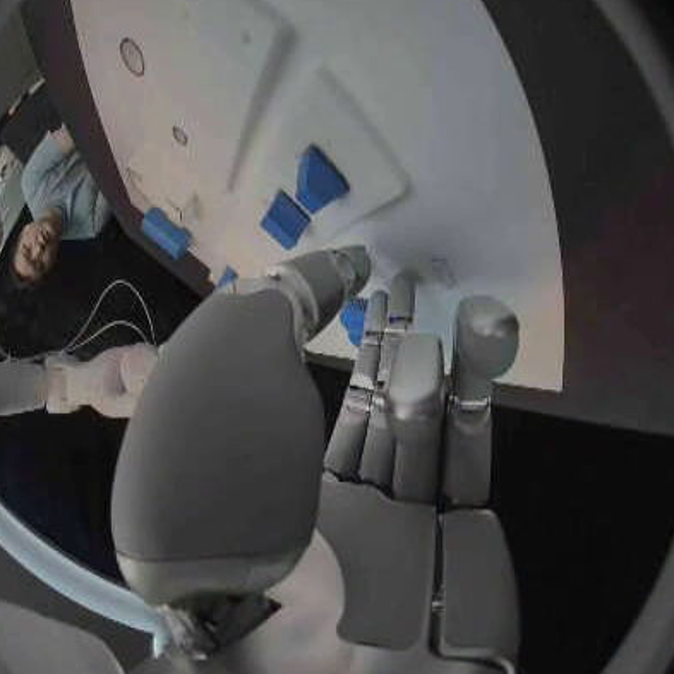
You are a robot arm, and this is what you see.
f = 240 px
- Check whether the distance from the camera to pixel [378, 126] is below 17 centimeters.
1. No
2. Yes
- 2
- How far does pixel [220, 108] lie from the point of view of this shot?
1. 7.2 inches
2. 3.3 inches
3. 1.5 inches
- 2
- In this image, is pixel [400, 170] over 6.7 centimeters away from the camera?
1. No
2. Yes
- 2
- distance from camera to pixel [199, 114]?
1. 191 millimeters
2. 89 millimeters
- 2
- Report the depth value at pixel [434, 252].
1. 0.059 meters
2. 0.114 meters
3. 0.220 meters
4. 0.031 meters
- 2
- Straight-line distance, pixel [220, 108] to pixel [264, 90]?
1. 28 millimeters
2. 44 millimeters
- 1
